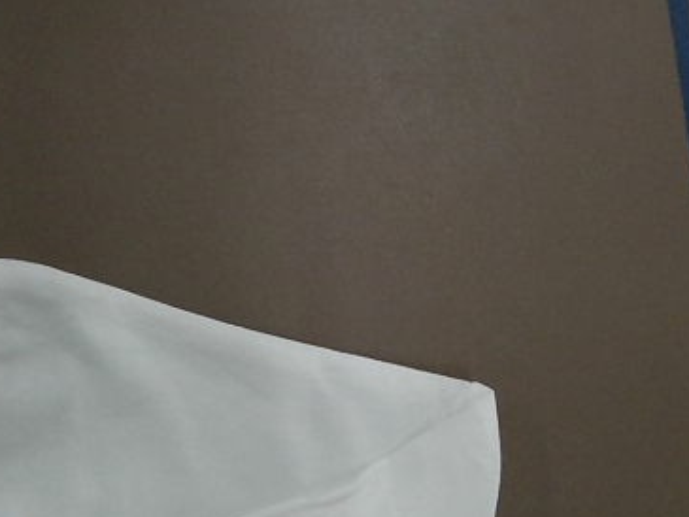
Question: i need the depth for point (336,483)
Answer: 30.0 cm.

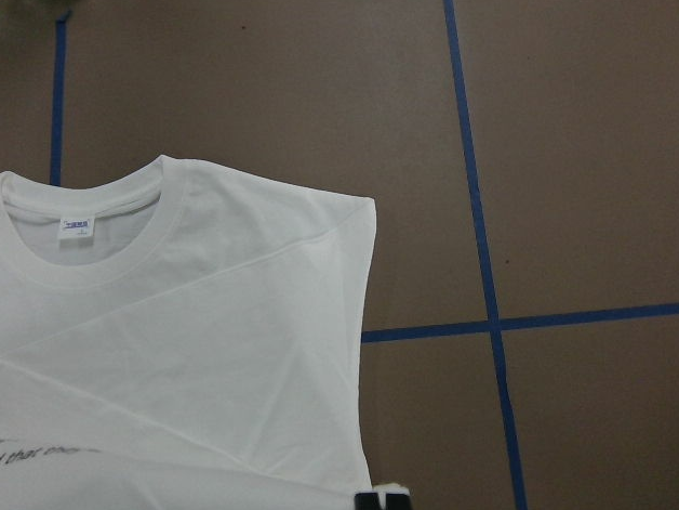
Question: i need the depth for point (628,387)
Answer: 44.2 cm.

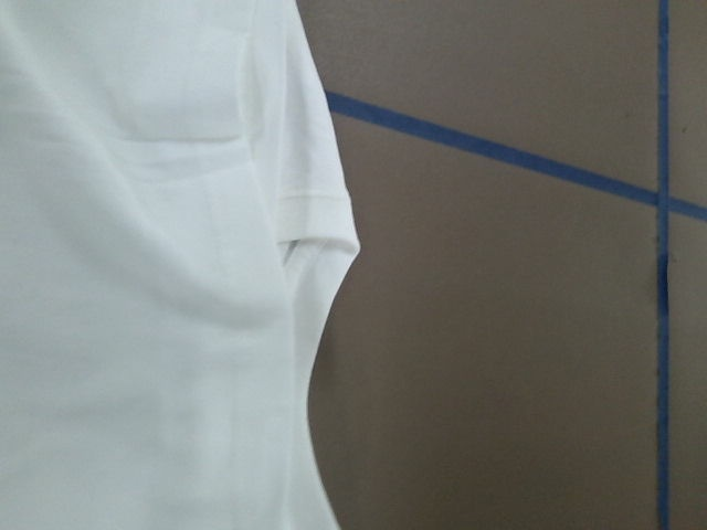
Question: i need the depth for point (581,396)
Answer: 28.5 cm.

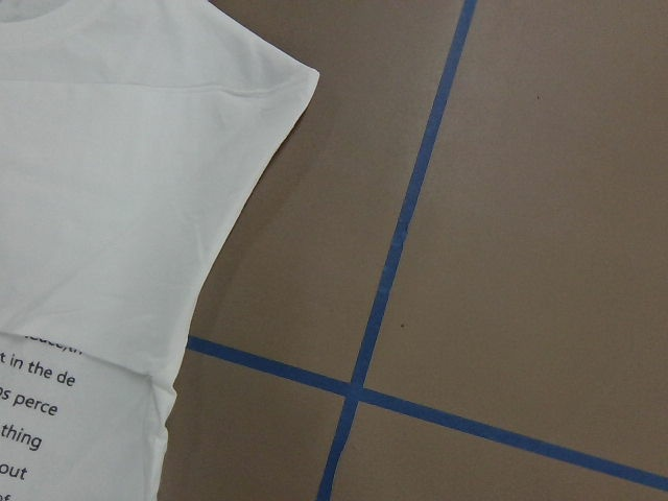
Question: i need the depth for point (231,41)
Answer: 38.5 cm.

